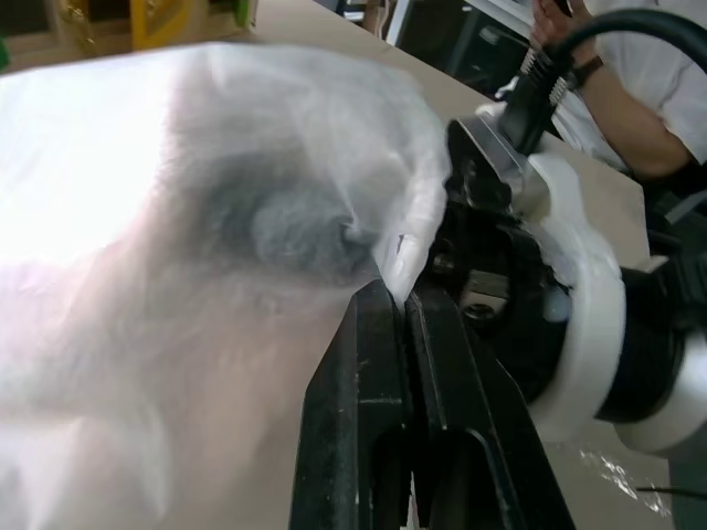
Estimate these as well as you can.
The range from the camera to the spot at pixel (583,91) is 83 centimeters.
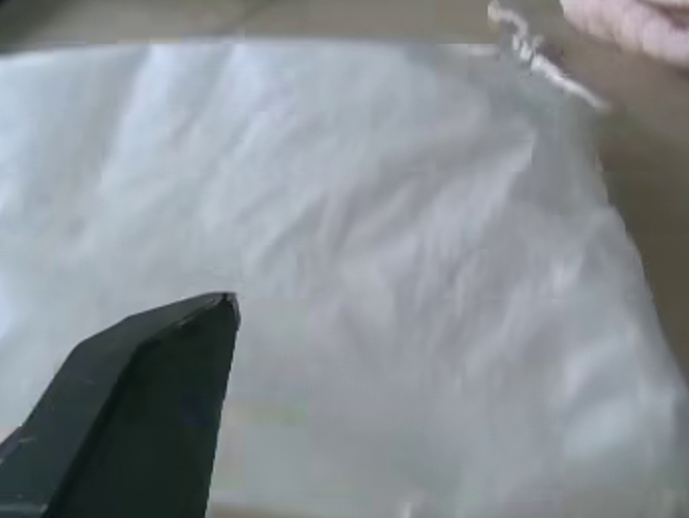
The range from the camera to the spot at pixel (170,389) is 8 centimeters.
